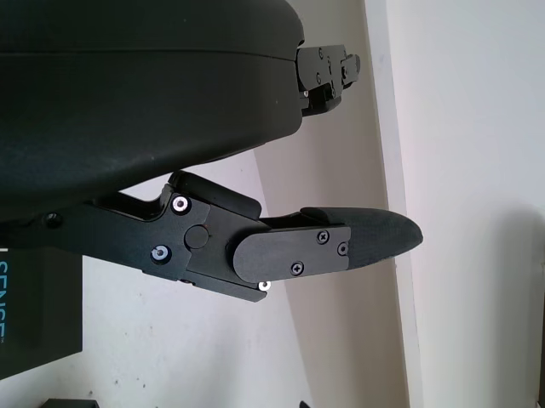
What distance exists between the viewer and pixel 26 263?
121 mm

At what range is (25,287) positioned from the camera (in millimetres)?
119

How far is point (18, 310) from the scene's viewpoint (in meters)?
0.12

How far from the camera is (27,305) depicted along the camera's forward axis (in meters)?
0.12

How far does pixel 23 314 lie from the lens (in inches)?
4.62
